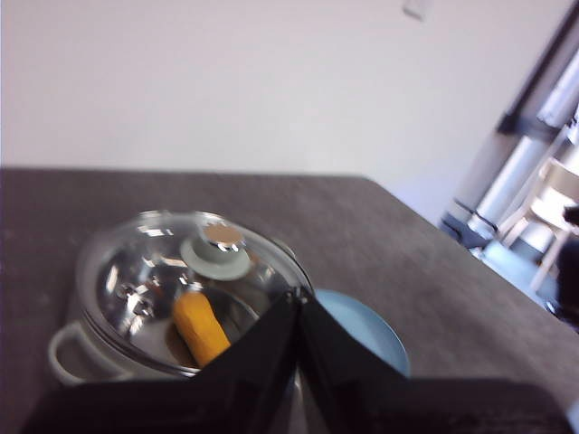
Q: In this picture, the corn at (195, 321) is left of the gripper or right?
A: Left.
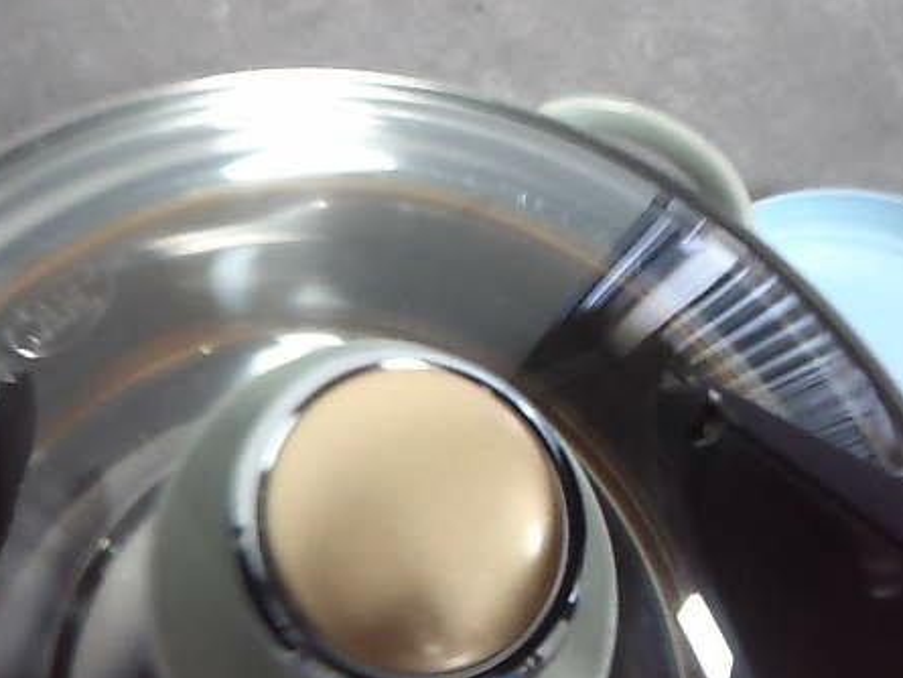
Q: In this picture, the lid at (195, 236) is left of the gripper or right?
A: Left.
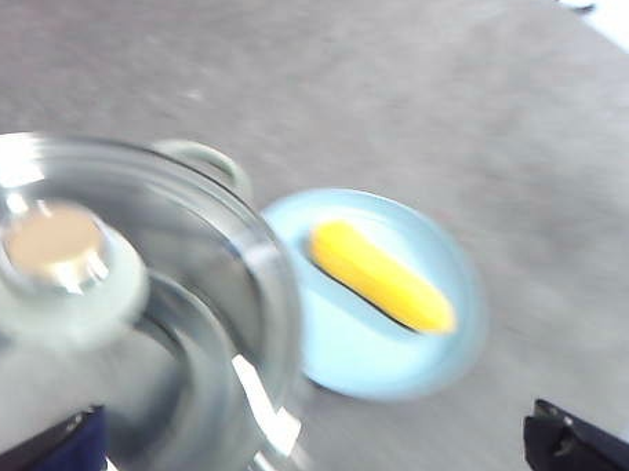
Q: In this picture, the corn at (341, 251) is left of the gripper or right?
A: Right.
